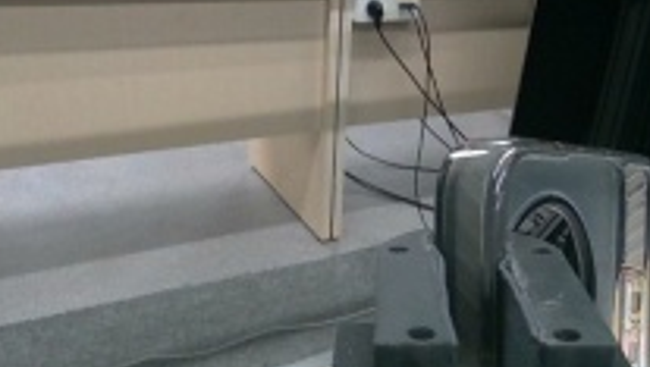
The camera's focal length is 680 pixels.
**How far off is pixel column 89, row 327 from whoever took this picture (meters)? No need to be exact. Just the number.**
1.5

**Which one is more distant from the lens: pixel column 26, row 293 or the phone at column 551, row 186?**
pixel column 26, row 293

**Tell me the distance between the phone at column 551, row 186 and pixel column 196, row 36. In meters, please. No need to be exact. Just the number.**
1.5

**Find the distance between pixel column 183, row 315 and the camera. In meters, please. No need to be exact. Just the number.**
1.6

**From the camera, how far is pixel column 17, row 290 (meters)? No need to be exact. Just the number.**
1.7

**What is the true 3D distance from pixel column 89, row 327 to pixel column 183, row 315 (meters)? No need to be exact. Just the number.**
0.2

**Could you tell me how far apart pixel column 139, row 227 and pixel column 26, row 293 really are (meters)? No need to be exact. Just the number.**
0.4

